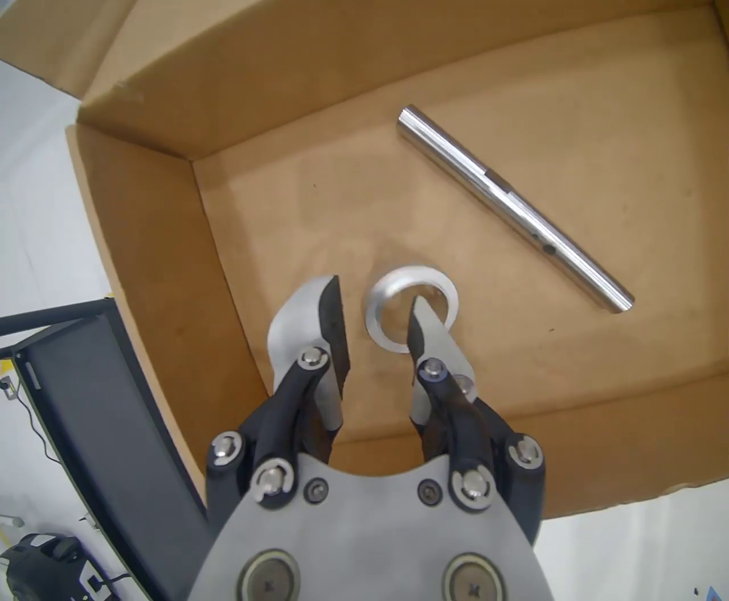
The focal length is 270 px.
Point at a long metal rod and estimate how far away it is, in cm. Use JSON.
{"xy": [515, 208], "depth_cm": 13.8}
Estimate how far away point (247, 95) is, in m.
0.12
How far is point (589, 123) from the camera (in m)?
0.13
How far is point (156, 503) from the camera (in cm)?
52.4
